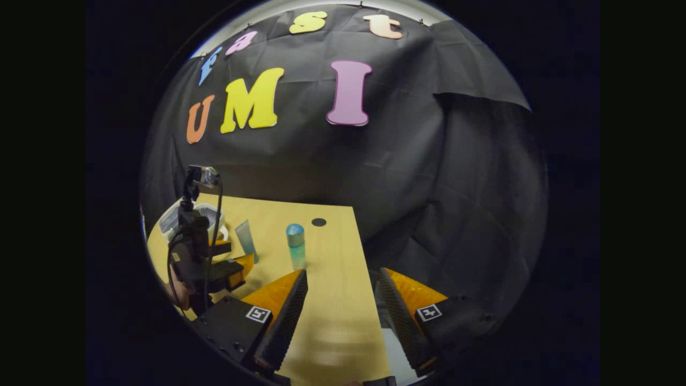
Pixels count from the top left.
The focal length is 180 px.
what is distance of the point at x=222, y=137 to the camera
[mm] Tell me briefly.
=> Approximately 585 millimeters.
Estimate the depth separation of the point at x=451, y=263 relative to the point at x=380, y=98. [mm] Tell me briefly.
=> Estimated 122 millimeters.
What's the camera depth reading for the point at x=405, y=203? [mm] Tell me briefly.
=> The point at x=405, y=203 sits about 805 millimeters away.
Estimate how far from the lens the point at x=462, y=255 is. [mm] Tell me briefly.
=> Close to 629 millimeters.
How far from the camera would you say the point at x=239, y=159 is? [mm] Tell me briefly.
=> The camera is 635 millimeters from the point at x=239, y=159.
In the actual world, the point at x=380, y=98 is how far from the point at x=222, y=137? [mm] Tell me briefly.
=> It comes to 733 millimeters.
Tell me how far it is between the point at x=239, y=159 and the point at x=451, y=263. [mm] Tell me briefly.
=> About 1187 millimeters apart.
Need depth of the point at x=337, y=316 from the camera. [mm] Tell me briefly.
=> It's roughly 277 millimeters from the lens.
